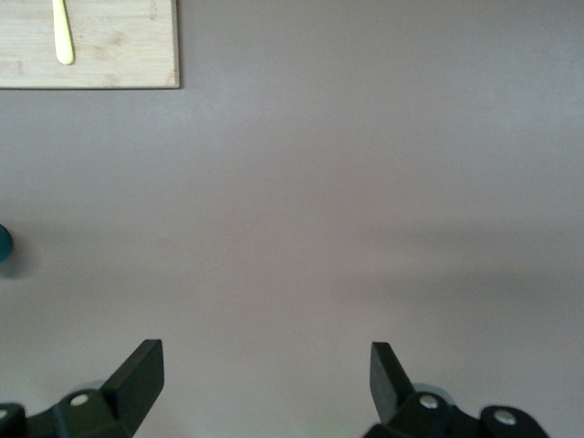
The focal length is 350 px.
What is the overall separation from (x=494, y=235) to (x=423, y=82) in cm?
24.6

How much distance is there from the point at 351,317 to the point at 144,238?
14.04 inches

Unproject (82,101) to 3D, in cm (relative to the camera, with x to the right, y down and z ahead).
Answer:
(-32.1, -18.0, 53.1)

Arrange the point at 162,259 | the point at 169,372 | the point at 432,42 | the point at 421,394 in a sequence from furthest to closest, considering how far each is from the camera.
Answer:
1. the point at 169,372
2. the point at 162,259
3. the point at 432,42
4. the point at 421,394

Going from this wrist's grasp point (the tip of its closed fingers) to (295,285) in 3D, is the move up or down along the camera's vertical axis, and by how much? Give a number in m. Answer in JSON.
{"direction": "down", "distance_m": 0.043}

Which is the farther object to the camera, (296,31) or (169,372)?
(169,372)

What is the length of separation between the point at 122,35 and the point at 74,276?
394 mm

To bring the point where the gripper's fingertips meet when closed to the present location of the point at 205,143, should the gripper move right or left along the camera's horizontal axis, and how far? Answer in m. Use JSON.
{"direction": "left", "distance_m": 0.122}

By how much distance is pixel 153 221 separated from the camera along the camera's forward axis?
56.1 centimetres

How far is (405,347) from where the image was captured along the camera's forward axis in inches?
22.39

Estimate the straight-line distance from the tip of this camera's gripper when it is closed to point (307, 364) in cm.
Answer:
46.5

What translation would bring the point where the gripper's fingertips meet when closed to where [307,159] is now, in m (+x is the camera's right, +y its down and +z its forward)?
(0.030, -0.150, 0.357)

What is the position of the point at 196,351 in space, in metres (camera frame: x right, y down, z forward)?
(-0.167, 0.225, 0.603)

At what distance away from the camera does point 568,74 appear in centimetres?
46.8

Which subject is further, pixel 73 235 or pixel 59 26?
pixel 73 235

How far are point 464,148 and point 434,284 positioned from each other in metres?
0.207

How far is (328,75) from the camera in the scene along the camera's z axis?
1.623 feet

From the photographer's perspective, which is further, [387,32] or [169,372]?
[169,372]

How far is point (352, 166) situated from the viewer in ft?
1.699

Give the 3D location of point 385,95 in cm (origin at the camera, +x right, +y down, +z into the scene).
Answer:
(12.8, -17.5, 49.4)

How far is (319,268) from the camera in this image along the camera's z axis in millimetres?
554

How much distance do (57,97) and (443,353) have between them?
0.725 meters

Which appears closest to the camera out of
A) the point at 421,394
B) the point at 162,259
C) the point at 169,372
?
the point at 421,394

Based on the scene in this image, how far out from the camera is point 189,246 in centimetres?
56.5

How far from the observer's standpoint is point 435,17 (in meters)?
0.468

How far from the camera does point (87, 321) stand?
610 millimetres

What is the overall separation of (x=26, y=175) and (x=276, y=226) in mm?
414
